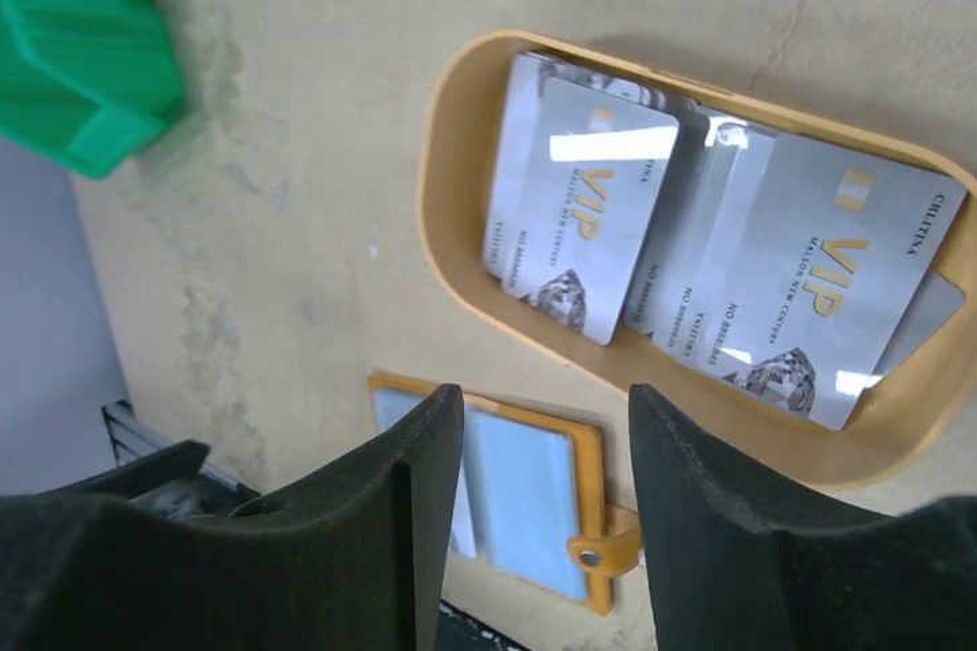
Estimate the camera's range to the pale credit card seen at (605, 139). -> 201 millimeters
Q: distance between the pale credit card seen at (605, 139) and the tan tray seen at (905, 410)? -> 129 millimeters
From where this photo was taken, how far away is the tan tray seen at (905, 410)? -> 177 millimeters
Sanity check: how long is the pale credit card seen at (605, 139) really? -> 84 millimeters
